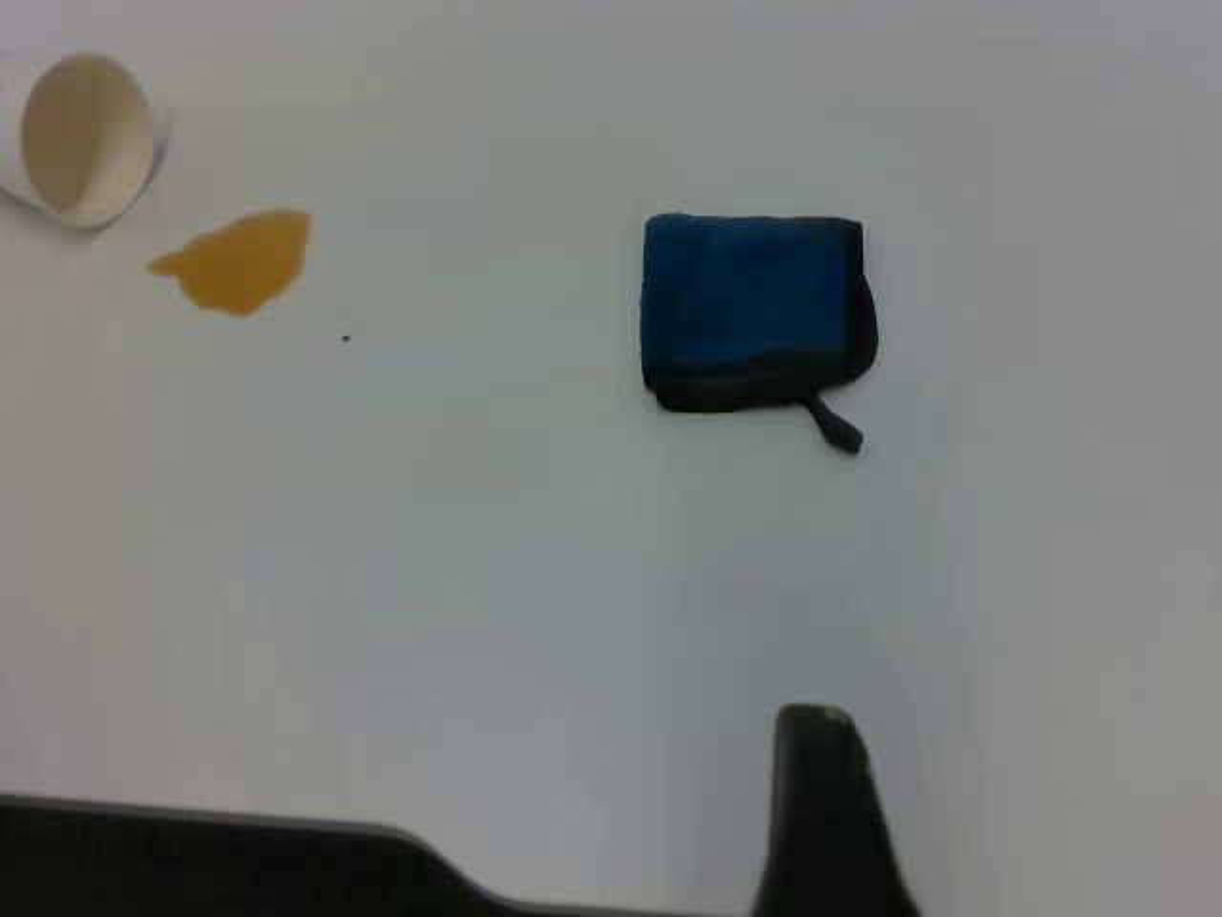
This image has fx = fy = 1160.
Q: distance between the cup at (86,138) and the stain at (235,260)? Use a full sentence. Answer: As the crow flies, the cup to the stain is 10.8 centimetres.
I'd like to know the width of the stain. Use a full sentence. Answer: To fit around the stain, the fingers should spread 7.2 centimetres.
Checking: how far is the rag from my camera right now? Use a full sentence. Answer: The rag sits 57.8 centimetres from the camera.
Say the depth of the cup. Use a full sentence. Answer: The depth of the cup is 63.4 centimetres.
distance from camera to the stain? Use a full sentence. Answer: The camera depth at the stain is 62.2 centimetres.
